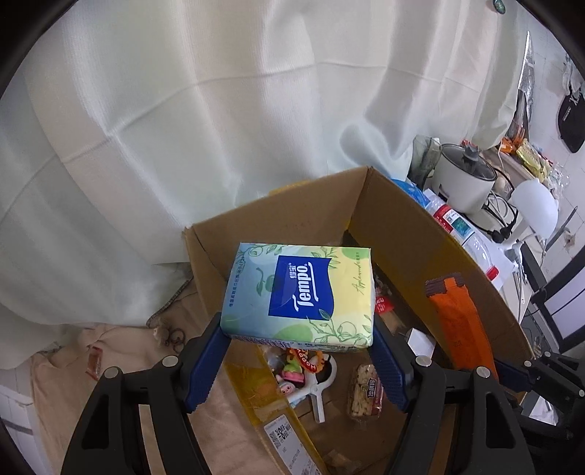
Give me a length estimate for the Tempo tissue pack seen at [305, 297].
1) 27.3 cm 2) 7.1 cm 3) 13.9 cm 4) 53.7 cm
2
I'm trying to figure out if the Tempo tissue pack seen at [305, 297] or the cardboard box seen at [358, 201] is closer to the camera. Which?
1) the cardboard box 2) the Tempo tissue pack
2
